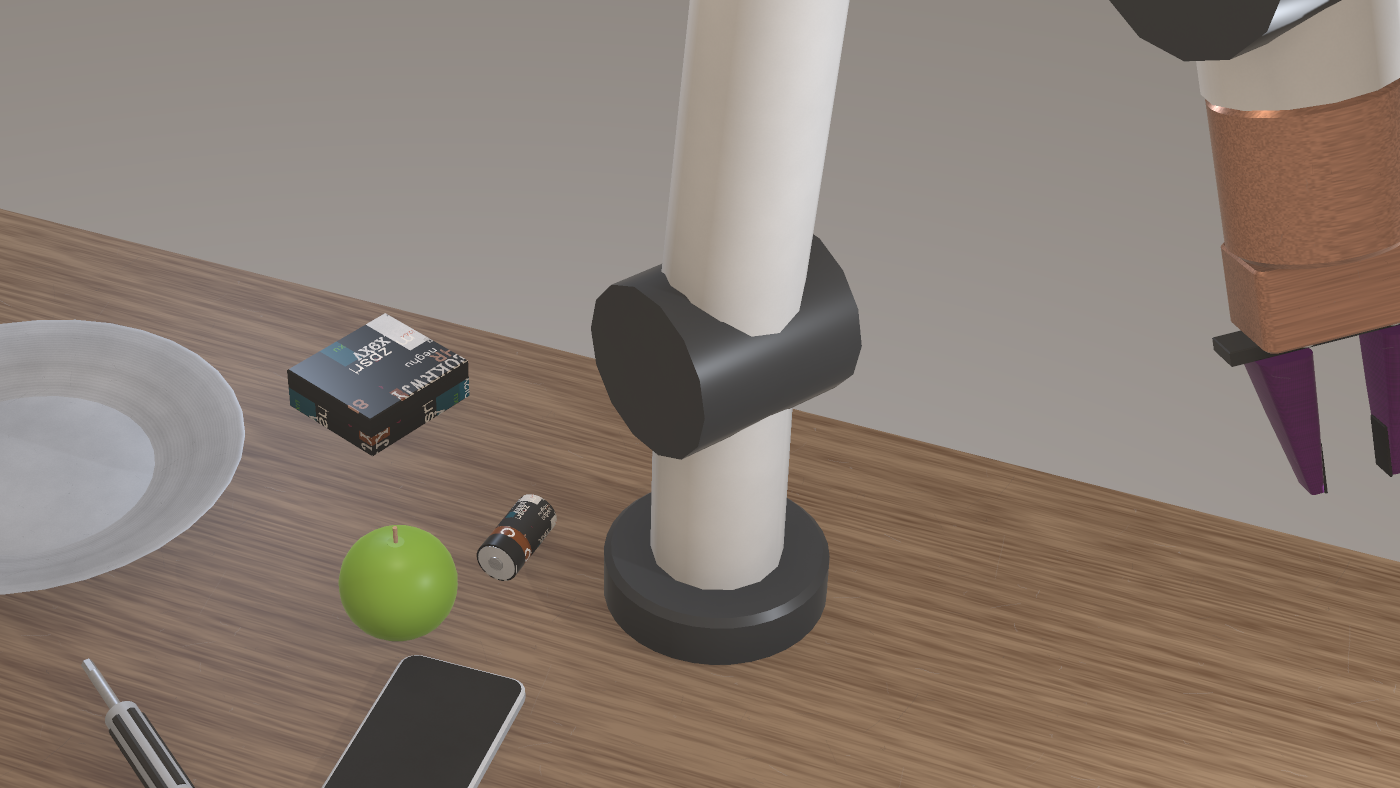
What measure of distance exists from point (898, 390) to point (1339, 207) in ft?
6.825

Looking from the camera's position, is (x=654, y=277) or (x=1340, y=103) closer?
(x=1340, y=103)

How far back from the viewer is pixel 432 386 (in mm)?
1491

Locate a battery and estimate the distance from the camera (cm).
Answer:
(516,537), 138.2 cm

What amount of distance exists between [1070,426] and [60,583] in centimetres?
175.0

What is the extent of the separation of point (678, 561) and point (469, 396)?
25.1cm

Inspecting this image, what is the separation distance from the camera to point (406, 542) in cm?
132.3

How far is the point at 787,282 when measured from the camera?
121.6 cm

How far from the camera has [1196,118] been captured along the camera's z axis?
3.481 m

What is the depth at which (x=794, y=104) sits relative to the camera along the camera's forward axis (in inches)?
44.78

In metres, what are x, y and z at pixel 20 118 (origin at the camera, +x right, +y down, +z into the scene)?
(-0.947, -0.384, 3.391)

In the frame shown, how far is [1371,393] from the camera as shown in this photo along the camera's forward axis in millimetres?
942

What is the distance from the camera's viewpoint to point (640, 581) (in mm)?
1340

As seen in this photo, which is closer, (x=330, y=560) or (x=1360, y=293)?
(x=1360, y=293)

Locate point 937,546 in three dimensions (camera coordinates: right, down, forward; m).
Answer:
(0.139, 0.089, 1.424)

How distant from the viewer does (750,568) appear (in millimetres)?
1333

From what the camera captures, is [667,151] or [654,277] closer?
[654,277]

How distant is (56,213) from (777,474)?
2.114m
